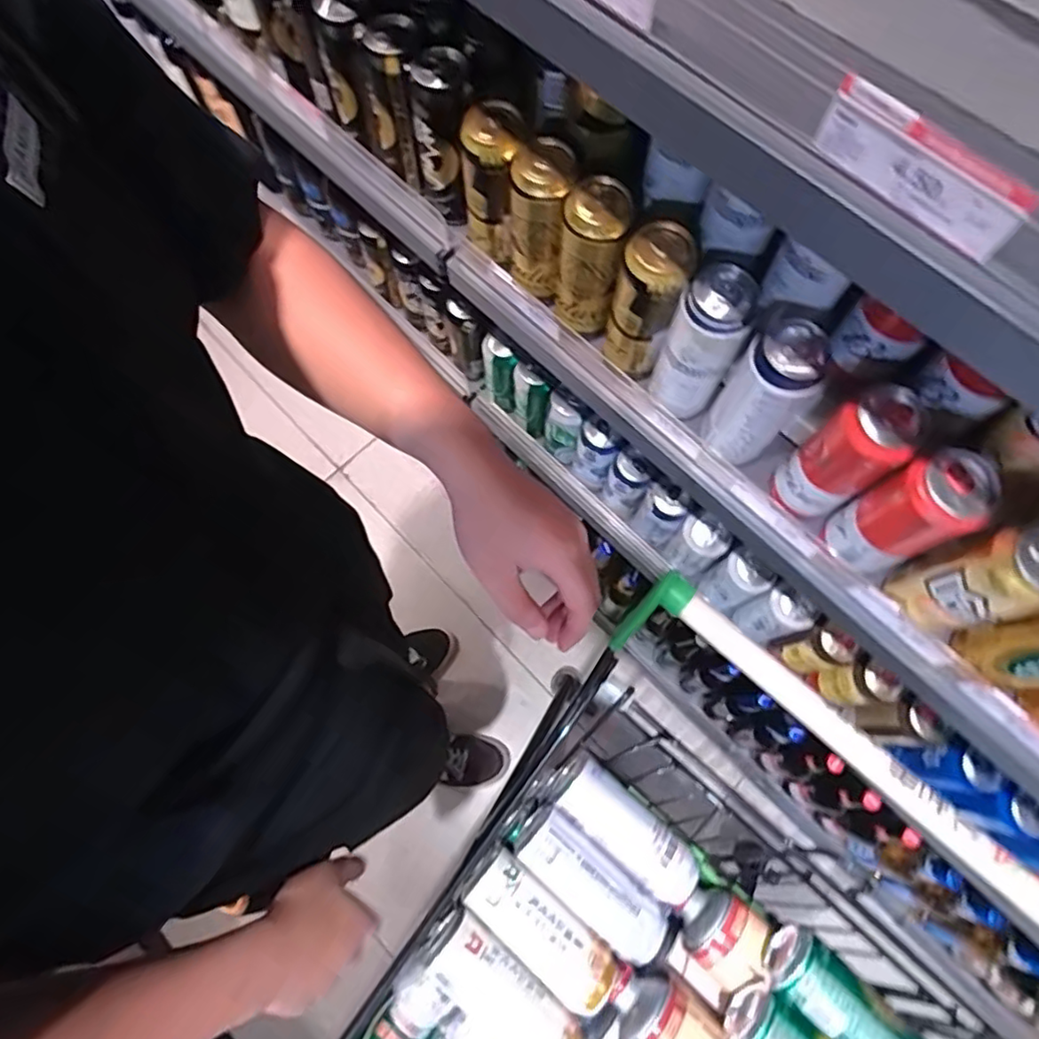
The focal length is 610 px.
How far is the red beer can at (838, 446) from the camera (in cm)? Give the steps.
Edges: (773, 501), (919, 403)
True span ≈ 15.6 cm
Span in pixels = sqrt((919 - 773)^2 + (501 - 403)^2) = 176 px
Depth = focal length * true span / span in pixels = 610 * 15.6 / 176 = 54.1 cm
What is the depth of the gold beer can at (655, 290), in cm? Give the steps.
Edges: (676, 221), (613, 365)
True span ≈ 15.3 cm
Span in pixels = sqrt((676 - 613)^2 + (365 - 221)^2) = 157 px
Depth = focal length * true span / span in pixels = 610 * 15.3 / 157 = 59.4 cm
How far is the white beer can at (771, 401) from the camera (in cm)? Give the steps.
Edges: (817, 325), (721, 458)
True span ≈ 15.0 cm
Span in pixels = sqrt((817 - 721)^2 + (458 - 325)^2) = 164 px
Depth = focal length * true span / span in pixels = 610 * 15.0 / 164 = 55.8 cm
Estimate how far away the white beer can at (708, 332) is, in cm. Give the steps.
Edges: (739, 267), (667, 411)
True span ≈ 15.5 cm
Span in pixels = sqrt((739 - 667)^2 + (411 - 267)^2) = 161 px
Depth = focal length * true span / span in pixels = 610 * 15.5 / 161 = 58.7 cm
